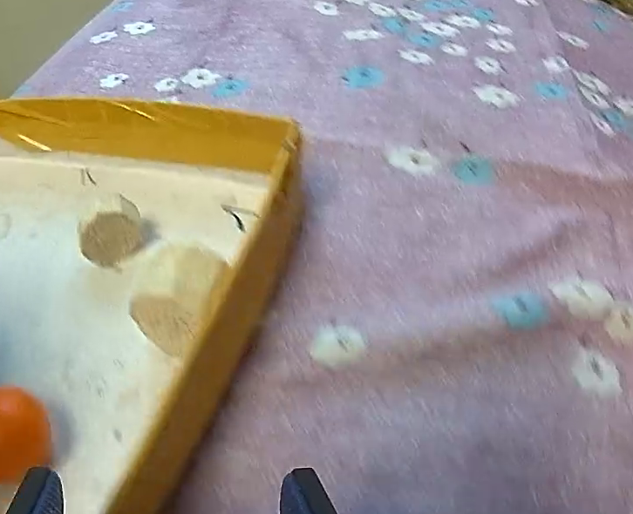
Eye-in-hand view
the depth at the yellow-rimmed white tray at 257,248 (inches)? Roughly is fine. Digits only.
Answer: 7
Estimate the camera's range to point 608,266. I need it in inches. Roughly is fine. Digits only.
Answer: 8
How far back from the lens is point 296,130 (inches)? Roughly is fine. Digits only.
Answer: 9
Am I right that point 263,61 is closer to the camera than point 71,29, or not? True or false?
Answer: True
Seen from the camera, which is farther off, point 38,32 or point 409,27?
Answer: point 38,32
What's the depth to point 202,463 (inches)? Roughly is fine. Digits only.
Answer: 7
